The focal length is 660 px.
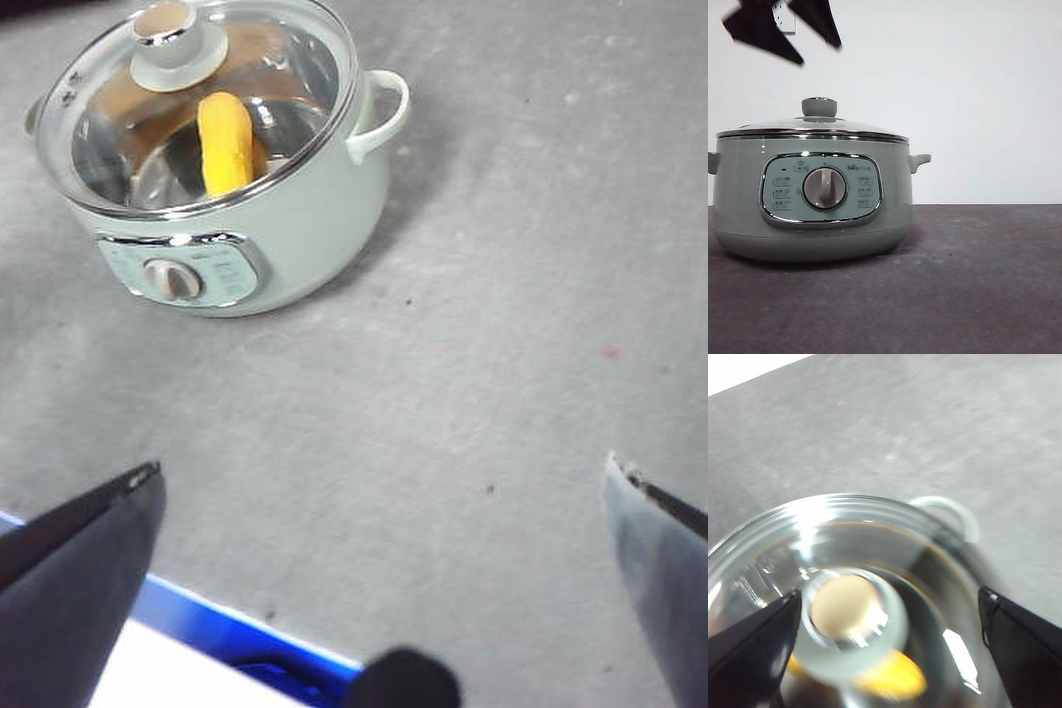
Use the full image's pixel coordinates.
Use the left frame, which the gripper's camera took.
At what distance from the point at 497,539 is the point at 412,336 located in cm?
16.6

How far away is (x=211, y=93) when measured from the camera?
1.897 feet

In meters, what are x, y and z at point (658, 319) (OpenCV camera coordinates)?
(0.221, -0.025, 0.472)

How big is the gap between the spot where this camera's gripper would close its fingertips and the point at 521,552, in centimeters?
31.4

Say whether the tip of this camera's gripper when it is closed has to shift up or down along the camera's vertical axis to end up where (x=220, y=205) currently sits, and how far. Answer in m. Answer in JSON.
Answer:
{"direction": "up", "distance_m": 0.122}

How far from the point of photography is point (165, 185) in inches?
23.48

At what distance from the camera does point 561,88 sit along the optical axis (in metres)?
0.605

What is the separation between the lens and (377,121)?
1.678 feet

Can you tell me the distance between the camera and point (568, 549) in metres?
0.410

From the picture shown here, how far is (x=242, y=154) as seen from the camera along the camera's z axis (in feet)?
1.780

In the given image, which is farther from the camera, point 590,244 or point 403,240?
point 403,240

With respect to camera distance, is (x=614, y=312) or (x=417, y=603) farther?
(x=614, y=312)

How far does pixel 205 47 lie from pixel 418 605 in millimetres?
394

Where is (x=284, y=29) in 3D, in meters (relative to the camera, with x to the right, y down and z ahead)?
(-0.055, -0.261, 0.539)

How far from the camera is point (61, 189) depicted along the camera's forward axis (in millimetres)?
487

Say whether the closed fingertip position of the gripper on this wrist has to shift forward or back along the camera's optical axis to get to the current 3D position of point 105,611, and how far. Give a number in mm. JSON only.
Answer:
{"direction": "back", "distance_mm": 25}

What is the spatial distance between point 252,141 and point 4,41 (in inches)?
17.85

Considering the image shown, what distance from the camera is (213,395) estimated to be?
0.520 meters

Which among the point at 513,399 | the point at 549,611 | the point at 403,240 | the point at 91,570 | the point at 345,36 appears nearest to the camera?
the point at 91,570

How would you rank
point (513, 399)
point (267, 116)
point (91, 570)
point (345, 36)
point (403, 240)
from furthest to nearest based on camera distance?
point (267, 116) > point (403, 240) > point (345, 36) > point (513, 399) > point (91, 570)

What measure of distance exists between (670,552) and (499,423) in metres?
0.357

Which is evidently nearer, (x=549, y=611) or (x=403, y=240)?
(x=549, y=611)

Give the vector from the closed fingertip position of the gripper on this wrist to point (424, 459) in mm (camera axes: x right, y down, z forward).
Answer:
(40, 48, 325)

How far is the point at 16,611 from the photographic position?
3.45 inches

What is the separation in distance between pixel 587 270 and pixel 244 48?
1.095 ft

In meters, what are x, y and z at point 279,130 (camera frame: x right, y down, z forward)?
(-0.066, -0.200, 0.601)

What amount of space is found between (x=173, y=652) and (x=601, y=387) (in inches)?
13.10
